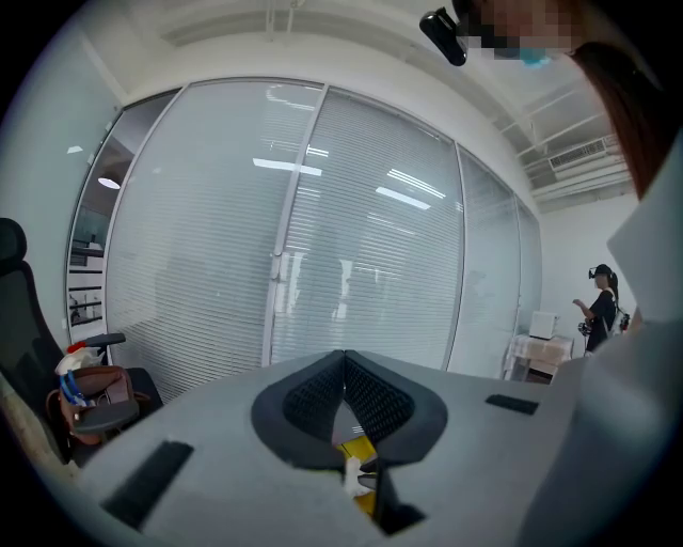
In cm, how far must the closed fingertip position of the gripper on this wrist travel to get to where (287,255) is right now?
62.7

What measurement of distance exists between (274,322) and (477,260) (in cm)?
135.4

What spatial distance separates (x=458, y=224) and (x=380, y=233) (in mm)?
627

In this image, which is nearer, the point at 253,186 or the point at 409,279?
the point at 253,186

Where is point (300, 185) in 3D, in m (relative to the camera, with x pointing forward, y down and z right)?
(0.693, -0.408, -0.200)

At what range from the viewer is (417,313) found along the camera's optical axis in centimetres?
83.4

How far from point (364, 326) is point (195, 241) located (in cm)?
88.0

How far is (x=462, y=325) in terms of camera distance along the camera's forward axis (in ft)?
3.037

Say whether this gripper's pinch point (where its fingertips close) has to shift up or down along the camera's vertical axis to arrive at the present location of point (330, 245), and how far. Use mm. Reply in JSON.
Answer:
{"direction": "up", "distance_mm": 174}

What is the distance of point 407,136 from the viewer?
2.844ft

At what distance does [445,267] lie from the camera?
0.893 meters

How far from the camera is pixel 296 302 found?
679 millimetres

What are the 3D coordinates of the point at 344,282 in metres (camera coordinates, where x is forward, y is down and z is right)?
(0.734, 0.050, 0.006)

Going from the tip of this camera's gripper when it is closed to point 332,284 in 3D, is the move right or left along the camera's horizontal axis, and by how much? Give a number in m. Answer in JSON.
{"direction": "left", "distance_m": 0.055}

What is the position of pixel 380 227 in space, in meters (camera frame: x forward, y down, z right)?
(0.787, -0.227, 0.190)

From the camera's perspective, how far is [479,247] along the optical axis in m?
0.986

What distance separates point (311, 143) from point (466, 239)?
114.0cm

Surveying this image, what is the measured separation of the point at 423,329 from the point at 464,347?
0.484 m

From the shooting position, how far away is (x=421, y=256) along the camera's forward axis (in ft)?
2.772

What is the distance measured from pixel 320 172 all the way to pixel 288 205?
0.243m

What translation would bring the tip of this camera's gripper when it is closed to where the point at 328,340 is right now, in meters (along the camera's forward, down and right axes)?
(0.600, 0.265, -0.076)

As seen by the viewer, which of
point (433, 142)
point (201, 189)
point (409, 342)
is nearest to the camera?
point (201, 189)

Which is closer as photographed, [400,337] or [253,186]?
[253,186]

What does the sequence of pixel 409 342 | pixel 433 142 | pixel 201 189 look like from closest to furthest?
pixel 201 189 < pixel 409 342 < pixel 433 142

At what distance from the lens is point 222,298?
0.598m

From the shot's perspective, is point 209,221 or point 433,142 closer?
point 209,221

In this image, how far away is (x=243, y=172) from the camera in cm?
62.2
